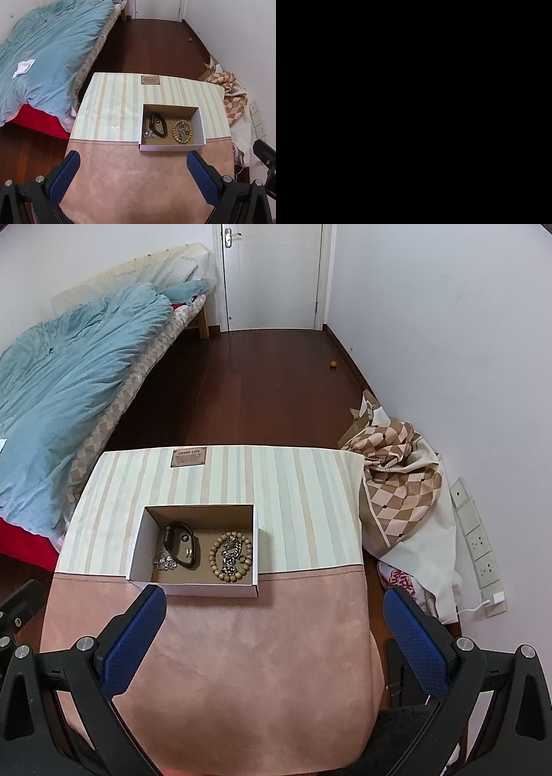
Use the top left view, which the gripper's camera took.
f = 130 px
sensor-to-table at pixel 110,107 distance: 44.7 centimeters
camera range to the box at pixel 171,126: 41.0 centimeters
camera proximity the point at 126,58 vs the point at 172,125: the point at 172,125
estimated depth of the point at 171,35: 160.0 centimeters
